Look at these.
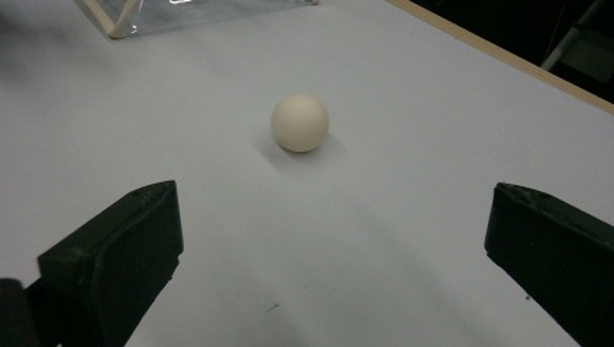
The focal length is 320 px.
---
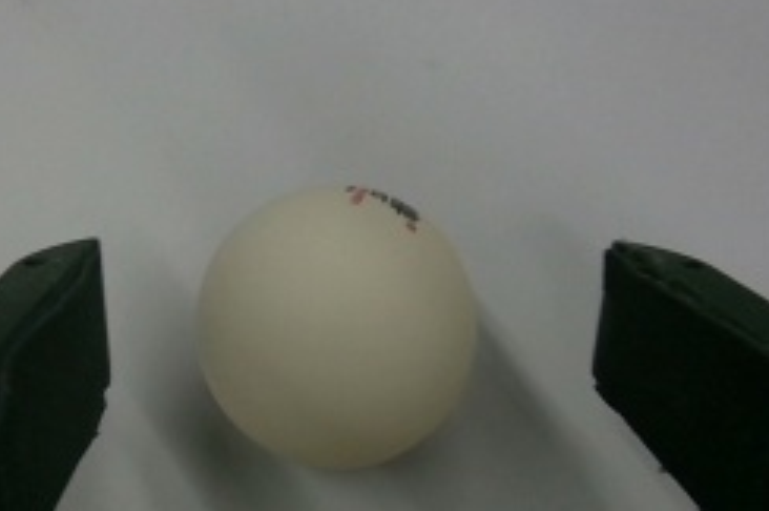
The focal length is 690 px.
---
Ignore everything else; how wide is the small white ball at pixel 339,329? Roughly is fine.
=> 4 centimeters
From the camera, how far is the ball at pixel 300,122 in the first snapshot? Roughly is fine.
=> 20 centimeters
